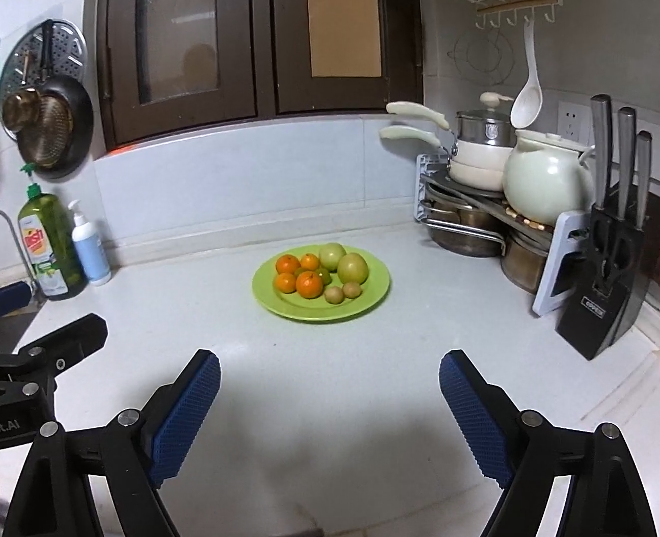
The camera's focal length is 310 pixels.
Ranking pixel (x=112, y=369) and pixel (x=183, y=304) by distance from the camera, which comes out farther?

pixel (x=183, y=304)

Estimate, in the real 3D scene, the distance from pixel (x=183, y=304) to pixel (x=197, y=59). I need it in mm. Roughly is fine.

approximately 526 mm

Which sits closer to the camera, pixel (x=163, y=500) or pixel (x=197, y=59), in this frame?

pixel (x=163, y=500)

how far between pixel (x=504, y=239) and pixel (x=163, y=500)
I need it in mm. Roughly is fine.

approximately 643 mm

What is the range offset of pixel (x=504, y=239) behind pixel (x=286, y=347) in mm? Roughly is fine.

approximately 123 mm

